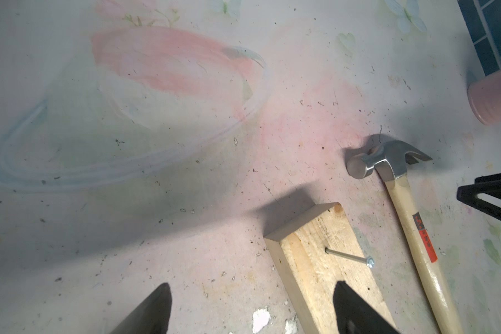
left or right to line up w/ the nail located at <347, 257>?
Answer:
Pretty sure it's right.
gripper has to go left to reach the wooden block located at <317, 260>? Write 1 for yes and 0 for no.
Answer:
0
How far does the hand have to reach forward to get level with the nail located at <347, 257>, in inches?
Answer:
2.5 inches.
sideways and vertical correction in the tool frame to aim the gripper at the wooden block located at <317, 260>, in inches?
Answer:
The gripper should go 2.4 inches right and 2.1 inches down.
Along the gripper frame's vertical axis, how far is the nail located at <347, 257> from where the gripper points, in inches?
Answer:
The gripper's vertical error to the nail located at <347, 257>, expressed in its own frame, is 2.1 inches down.
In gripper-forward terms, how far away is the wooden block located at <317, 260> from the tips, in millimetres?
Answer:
About 60 millimetres along the axis.
